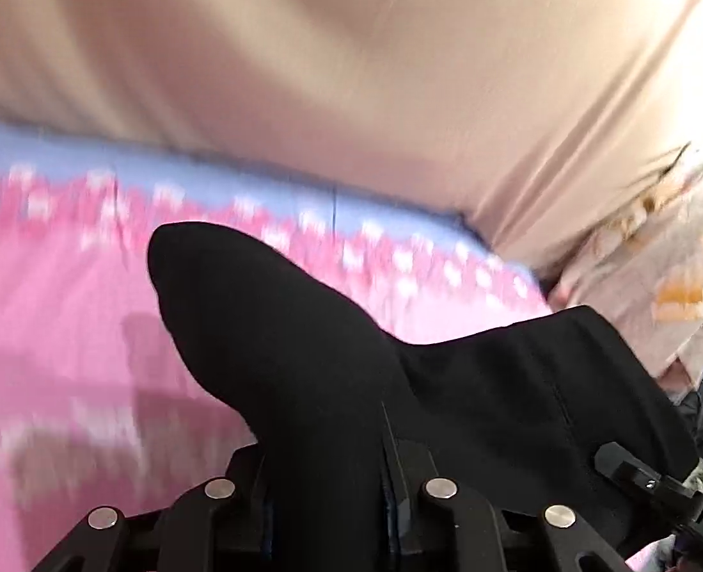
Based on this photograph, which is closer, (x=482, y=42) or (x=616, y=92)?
(x=482, y=42)

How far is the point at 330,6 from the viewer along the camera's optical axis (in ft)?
1.076

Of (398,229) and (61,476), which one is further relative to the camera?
(398,229)

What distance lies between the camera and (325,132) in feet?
1.503

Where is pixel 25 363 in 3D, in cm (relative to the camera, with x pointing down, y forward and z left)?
(5.3, 21.1, 23.7)

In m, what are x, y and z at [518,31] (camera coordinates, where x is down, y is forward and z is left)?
(-0.319, 0.384, -0.210)

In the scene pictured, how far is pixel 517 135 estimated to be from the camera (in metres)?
0.527

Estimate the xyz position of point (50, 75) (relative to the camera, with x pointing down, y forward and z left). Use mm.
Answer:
(-264, 321, 356)

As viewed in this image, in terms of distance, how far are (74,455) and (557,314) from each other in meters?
0.337

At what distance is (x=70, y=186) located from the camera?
0.358m

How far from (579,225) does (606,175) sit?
5.14 inches

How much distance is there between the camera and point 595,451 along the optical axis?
0.546 feet

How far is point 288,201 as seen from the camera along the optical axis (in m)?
0.538

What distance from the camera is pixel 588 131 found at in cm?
53.4

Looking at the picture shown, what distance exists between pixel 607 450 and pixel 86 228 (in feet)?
1.518

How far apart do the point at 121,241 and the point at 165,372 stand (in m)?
0.158

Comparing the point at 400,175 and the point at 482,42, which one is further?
the point at 400,175

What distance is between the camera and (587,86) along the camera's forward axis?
1.524 ft

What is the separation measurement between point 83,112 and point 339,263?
396 millimetres

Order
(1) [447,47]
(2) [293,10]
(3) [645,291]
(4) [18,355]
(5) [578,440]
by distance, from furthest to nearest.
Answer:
(3) [645,291] → (1) [447,47] → (2) [293,10] → (4) [18,355] → (5) [578,440]

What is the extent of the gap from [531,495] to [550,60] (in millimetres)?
526

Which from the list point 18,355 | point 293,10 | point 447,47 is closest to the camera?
point 18,355

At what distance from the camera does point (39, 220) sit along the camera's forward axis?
0.999ft
